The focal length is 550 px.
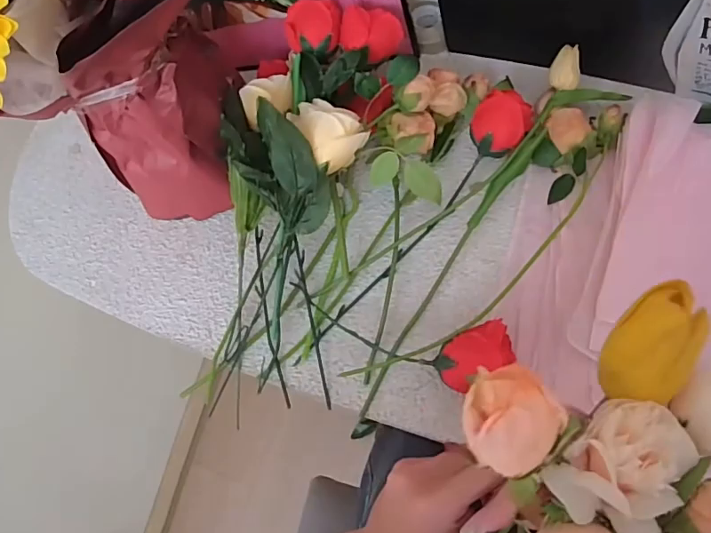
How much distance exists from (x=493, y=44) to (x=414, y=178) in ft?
0.580

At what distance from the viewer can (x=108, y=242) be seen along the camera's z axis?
22.15 inches

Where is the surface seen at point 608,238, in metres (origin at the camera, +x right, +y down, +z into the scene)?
(0.191, -0.019, 0.383)

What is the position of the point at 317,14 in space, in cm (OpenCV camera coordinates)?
(-3.6, -22.7, 45.7)

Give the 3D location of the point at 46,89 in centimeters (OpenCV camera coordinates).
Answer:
(-20.4, -11.3, 30.4)

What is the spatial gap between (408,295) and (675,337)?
31.1cm

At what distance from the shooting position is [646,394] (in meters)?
0.151

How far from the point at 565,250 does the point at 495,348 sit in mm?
108

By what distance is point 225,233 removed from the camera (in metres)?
0.524

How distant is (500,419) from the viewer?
13.2 centimetres

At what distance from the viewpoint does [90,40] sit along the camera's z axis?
0.850ft

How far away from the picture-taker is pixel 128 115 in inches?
16.29

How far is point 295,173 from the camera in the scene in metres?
0.428

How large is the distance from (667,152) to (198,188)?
0.408 metres

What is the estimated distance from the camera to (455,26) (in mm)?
491

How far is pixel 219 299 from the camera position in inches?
19.67
